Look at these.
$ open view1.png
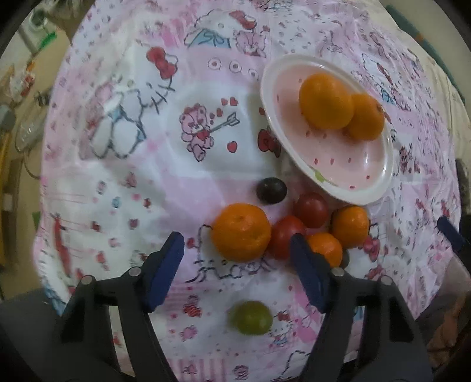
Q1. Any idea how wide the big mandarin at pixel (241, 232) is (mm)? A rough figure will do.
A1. 43

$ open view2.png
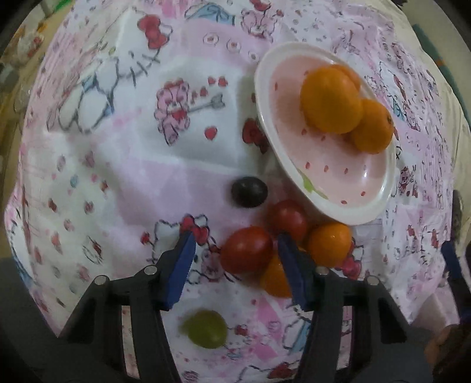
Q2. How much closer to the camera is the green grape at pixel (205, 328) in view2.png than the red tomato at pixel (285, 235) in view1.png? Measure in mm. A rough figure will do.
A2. 36

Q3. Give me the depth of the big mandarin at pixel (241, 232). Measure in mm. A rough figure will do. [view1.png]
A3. 118

